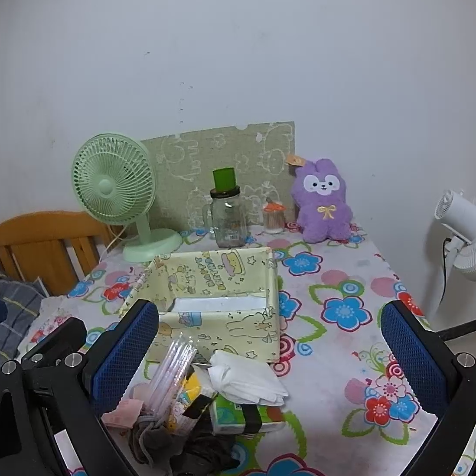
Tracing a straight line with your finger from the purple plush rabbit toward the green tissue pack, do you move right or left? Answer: left
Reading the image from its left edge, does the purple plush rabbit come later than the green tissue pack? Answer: yes
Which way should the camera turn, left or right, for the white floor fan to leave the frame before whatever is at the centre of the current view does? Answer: left
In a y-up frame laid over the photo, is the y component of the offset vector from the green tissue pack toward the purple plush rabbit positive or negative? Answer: positive
